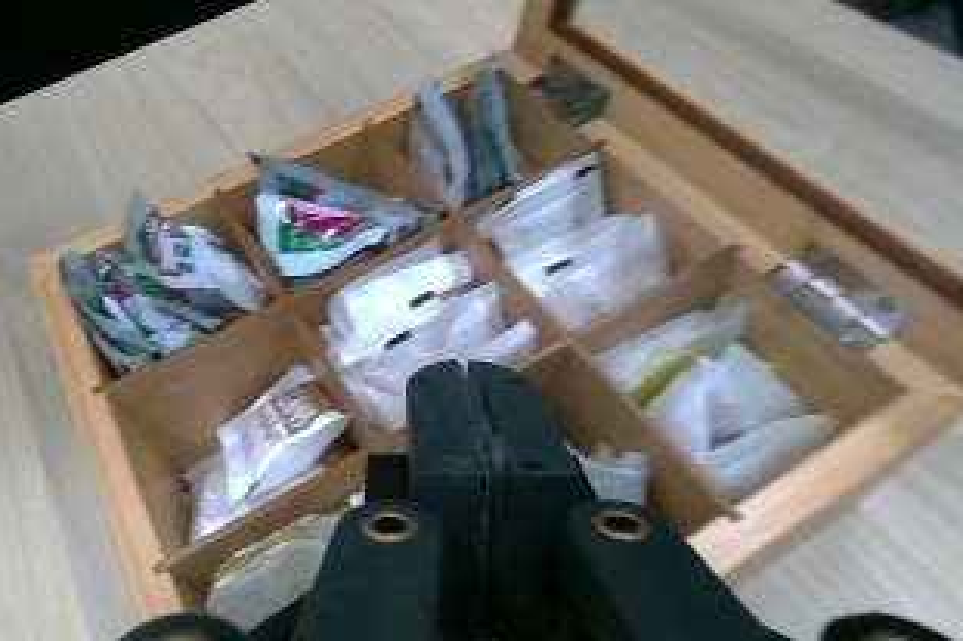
Would a 3cm slot accommodate the lid hinge at pixel (859,311) widthwise? -> Yep.
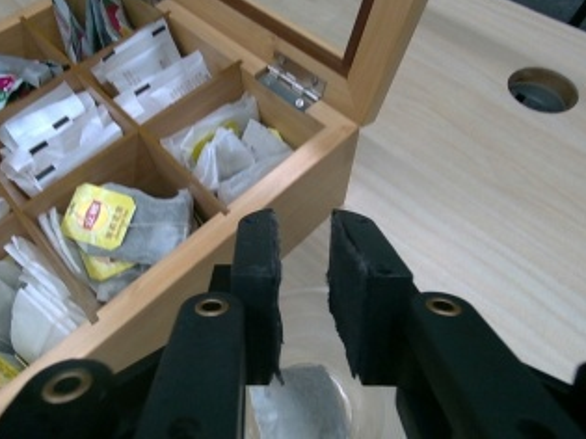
Would a 2cm slot accommodate the yellow tag at pixel (99,212) widthwise? -> Nope.
